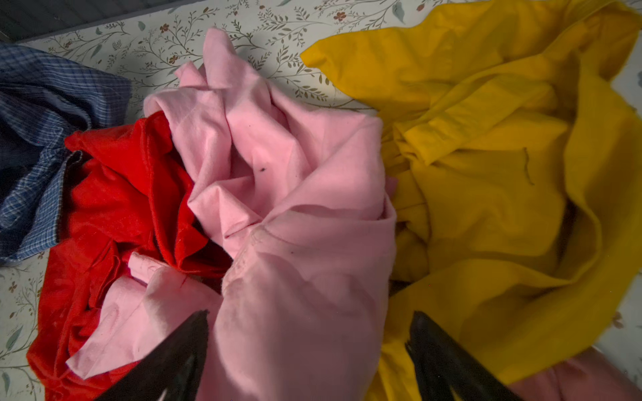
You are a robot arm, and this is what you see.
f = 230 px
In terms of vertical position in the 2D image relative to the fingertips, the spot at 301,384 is further down.
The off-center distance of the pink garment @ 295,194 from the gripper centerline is 0.7 centimeters to the left.
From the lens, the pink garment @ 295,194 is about 14.1 centimeters away.
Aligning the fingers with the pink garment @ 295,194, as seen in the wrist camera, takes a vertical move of 2.5 centimeters up.
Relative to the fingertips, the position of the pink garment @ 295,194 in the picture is higher.
